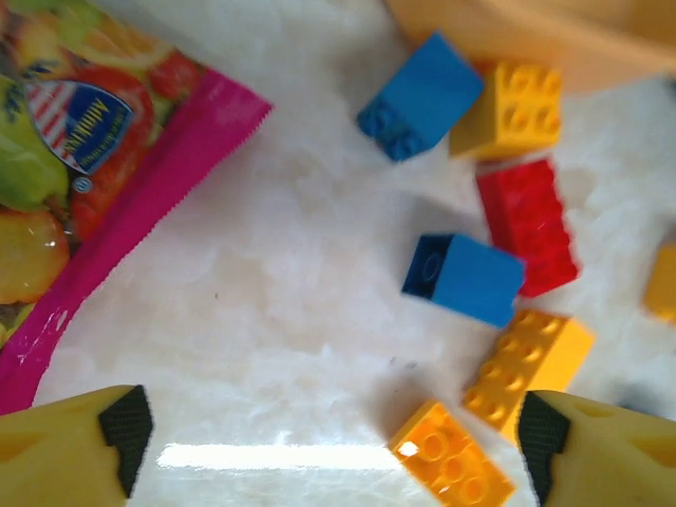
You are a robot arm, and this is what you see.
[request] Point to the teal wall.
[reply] No teal wall in view
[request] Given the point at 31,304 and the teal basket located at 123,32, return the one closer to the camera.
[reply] Not in frame
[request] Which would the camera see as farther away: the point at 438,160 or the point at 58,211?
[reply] point at 438,160
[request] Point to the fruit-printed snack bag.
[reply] 74,202
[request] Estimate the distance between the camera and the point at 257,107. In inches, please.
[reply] 6.3
